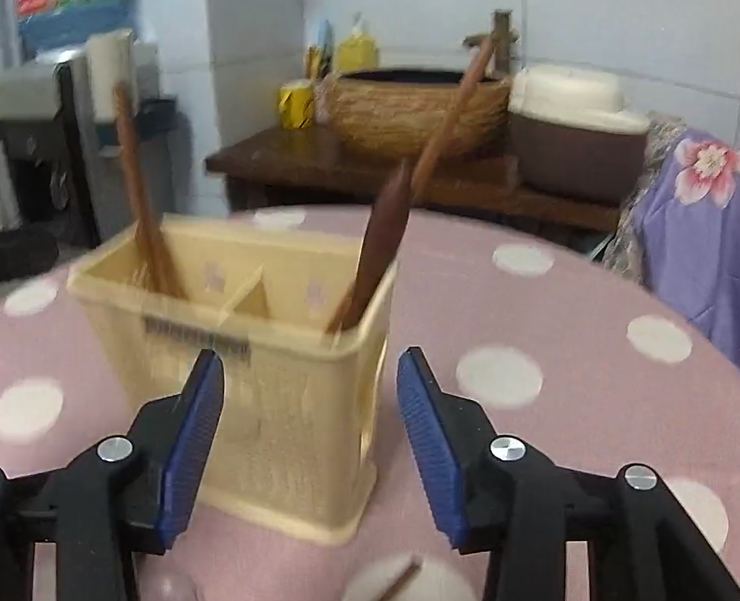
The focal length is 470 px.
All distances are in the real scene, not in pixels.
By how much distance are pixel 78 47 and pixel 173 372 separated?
0.900 meters

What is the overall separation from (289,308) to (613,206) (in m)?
0.616

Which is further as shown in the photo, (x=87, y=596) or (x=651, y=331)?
(x=651, y=331)

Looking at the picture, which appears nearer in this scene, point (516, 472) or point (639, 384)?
point (516, 472)

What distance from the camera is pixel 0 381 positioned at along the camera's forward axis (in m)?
0.319

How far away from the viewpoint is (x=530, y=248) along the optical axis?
540 mm

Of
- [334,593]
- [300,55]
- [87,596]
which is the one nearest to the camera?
[87,596]

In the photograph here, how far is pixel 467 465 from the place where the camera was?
7.9 cm

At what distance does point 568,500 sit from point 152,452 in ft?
0.244

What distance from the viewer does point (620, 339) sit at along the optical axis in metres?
0.391

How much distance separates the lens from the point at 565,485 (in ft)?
0.241

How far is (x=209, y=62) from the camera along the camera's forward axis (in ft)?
2.714

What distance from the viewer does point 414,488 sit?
27.6cm

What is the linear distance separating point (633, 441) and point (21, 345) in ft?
1.764

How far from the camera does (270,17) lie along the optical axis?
0.959m

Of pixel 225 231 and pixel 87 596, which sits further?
pixel 225 231

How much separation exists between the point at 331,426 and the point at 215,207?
3.094 ft

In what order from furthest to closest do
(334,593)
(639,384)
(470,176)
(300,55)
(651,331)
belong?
(300,55)
(470,176)
(651,331)
(639,384)
(334,593)

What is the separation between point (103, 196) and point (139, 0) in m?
0.461

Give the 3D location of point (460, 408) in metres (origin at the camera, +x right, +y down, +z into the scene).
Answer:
(0.019, 0.023, 0.096)

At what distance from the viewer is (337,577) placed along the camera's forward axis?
0.223 meters

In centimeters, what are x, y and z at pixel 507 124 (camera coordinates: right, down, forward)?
(26.5, -32.0, 80.8)

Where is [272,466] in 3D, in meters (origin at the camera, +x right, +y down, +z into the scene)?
(-0.044, 0.081, 0.211)
